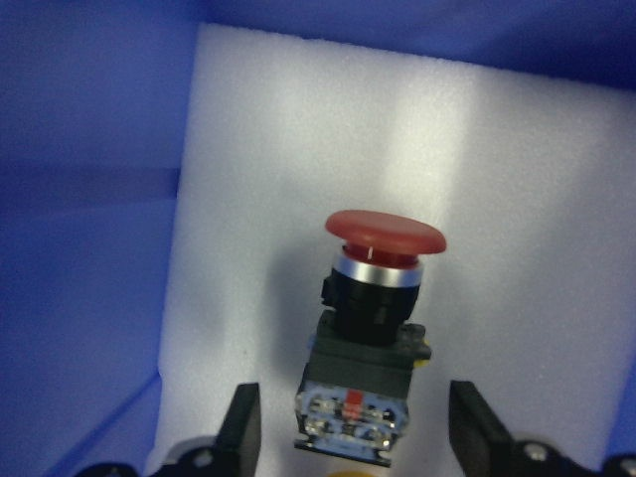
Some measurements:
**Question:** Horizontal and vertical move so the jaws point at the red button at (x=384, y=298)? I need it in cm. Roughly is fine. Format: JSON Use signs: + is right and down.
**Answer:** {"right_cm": 1, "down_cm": -4}

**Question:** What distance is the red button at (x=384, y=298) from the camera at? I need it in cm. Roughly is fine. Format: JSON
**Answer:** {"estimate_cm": 14}

